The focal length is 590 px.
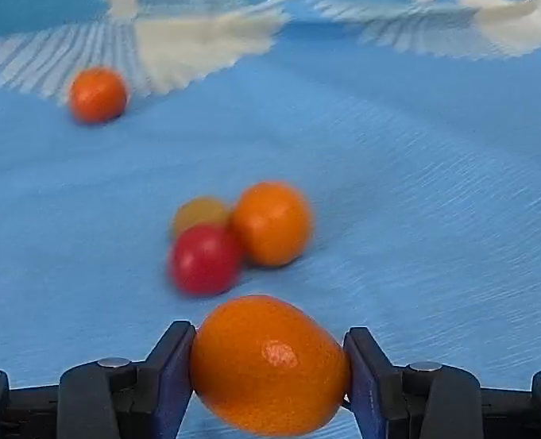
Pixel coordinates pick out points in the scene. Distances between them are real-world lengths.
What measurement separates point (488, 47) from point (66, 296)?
0.391m

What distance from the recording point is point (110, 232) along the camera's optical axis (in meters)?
0.283

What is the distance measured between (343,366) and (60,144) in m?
0.274

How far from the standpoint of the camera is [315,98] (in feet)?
1.221

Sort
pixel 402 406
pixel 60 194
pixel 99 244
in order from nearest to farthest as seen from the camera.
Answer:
pixel 402 406
pixel 99 244
pixel 60 194

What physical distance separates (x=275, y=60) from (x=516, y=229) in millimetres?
231

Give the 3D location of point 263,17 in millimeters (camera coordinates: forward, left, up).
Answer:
(478, 6, 169)

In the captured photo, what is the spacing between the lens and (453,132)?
31.4 centimetres

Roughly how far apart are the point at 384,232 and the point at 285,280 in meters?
0.056

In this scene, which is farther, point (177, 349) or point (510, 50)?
point (510, 50)

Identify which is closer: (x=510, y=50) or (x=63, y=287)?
(x=63, y=287)

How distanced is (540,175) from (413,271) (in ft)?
0.304

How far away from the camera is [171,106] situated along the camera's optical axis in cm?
38.0

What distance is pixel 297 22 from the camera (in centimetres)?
47.0

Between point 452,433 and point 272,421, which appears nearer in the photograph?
point 452,433

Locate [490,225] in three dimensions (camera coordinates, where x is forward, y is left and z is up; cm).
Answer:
(27.2, -10.5, -0.3)

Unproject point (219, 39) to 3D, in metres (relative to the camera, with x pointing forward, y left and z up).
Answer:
(0.458, 0.040, 0.143)

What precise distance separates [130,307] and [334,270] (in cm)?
8.9

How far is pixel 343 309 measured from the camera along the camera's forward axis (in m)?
0.239

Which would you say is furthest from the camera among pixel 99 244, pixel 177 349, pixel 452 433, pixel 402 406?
pixel 99 244

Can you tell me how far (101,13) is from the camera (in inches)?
18.99

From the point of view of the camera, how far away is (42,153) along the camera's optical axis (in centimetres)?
34.0

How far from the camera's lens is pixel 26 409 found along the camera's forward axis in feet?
0.289
